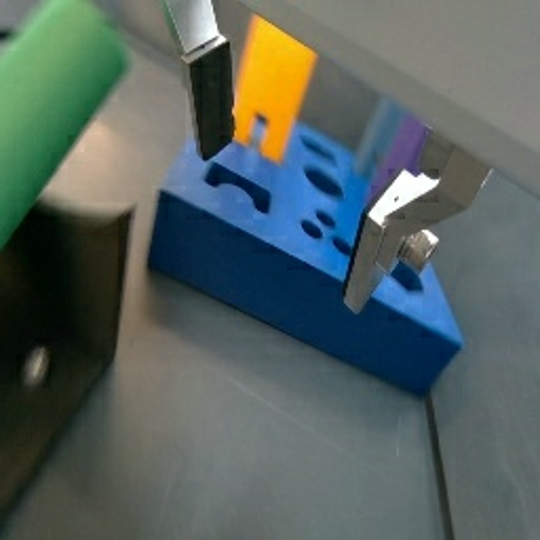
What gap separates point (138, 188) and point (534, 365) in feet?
1.07

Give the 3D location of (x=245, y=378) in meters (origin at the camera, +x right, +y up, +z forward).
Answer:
(-0.012, -0.052, 0.209)

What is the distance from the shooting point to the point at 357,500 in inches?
7.38

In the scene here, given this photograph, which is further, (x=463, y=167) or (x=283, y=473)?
(x=283, y=473)

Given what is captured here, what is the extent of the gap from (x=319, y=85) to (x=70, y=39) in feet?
1.39

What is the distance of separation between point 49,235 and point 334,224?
0.664 feet

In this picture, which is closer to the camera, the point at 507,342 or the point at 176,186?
the point at 176,186

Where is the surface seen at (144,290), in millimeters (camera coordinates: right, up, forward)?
(-80, -10, 221)

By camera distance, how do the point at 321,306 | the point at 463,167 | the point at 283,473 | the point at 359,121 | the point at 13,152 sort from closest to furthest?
the point at 463,167 < the point at 13,152 < the point at 283,473 < the point at 321,306 < the point at 359,121

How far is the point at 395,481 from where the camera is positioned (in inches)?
8.06

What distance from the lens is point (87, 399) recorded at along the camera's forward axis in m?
0.16

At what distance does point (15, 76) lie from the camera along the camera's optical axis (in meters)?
0.13

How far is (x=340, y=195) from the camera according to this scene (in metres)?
0.33

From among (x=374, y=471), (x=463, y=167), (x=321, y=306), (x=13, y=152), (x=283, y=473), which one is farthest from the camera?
(x=321, y=306)

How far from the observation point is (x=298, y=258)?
0.723 ft

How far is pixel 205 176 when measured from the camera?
9.73 inches

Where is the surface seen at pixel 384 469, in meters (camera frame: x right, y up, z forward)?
(0.077, -0.095, 0.208)

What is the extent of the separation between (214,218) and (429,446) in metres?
0.20

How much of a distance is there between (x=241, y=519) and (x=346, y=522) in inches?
2.38

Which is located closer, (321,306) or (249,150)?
(321,306)

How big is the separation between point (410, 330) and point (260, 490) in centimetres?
13.6

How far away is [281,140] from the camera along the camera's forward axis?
29.6 cm

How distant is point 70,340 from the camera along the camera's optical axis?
0.17 metres
